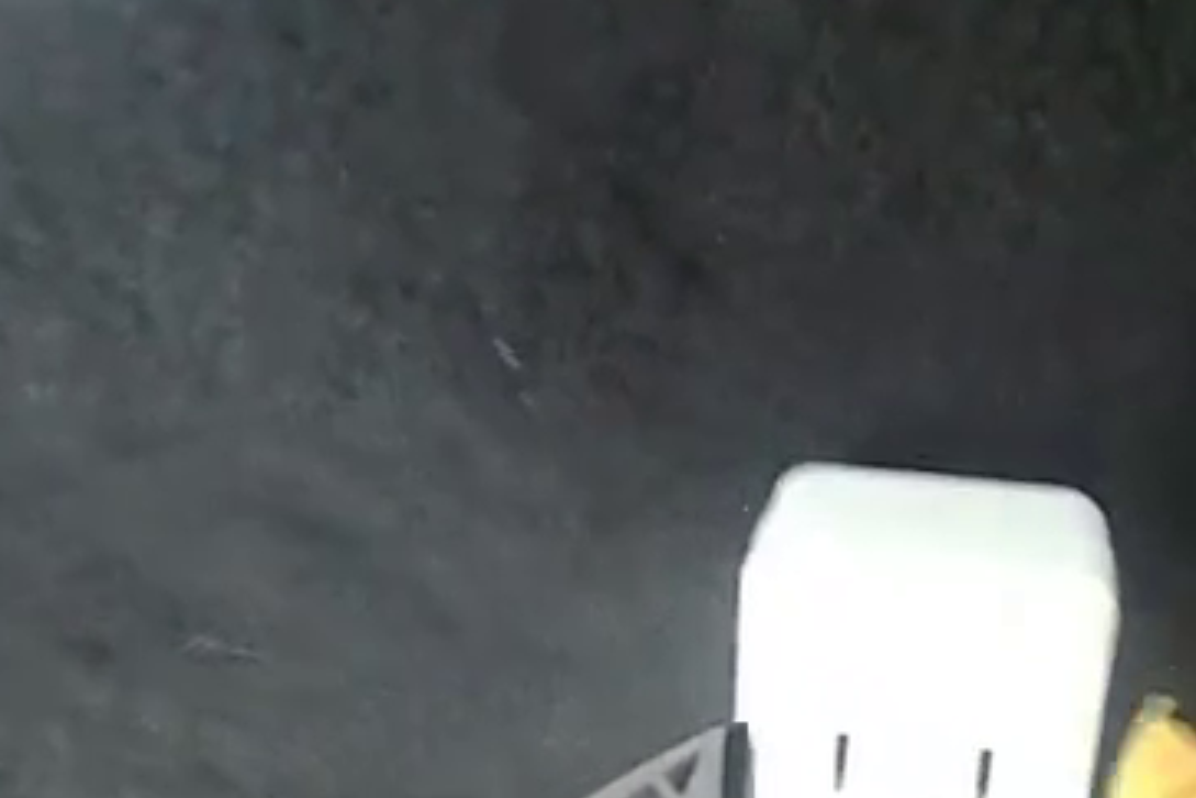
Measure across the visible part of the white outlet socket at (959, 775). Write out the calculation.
Actual span ~ 2.8 cm
Endpoints: (748, 758), (1093, 786)
Apparent span = sqrt((1093 - 748)**2 + (786 - 758)**2) = 346 px
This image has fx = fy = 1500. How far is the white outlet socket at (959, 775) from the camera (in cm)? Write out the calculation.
Depth = focal length * actual span / apparent span = 1500 * 2.8 / 346 = 12.1 cm
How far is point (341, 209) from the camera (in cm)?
14.5
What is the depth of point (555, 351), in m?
0.15
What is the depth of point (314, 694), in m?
0.16
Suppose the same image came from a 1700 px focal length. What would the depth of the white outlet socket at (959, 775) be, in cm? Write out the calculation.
Depth = focal length * actual span / apparent span = 1700 * 2.8 / 346 = 13.8 cm
